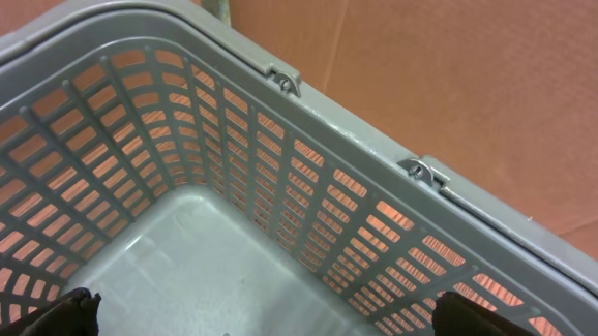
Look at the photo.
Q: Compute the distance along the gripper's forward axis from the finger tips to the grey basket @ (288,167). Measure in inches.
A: About 7.3 in.
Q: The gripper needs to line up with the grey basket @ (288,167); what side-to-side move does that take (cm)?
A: Right: 1.0 cm.
